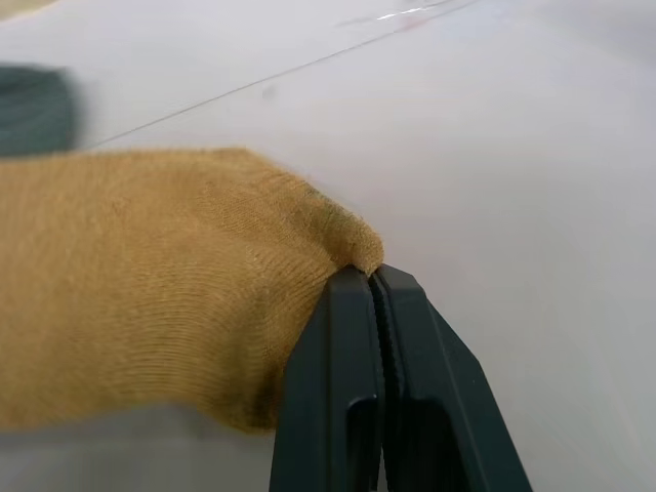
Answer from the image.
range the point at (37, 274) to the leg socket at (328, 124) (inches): Leg socket not found
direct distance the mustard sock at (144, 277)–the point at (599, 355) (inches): 3.9
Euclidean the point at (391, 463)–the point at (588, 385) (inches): 1.9
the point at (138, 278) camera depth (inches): 3.3
